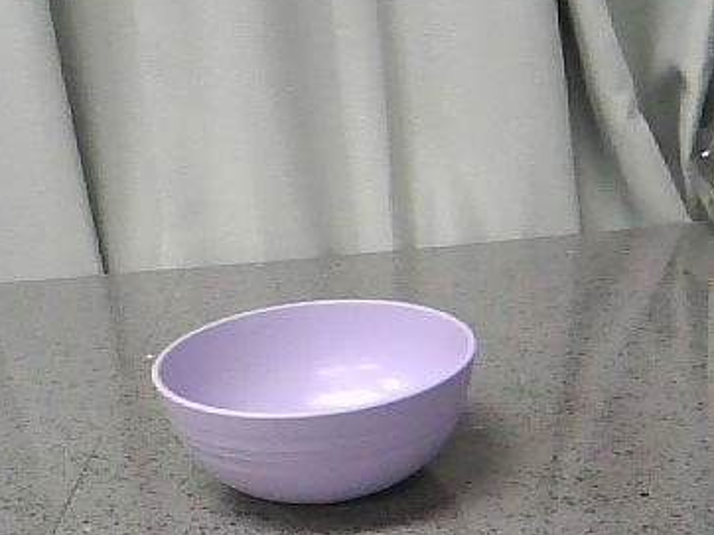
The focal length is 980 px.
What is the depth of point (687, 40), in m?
0.765
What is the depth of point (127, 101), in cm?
75.5
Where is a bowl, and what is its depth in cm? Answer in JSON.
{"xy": [314, 376], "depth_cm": 46.3}
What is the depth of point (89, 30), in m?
0.734
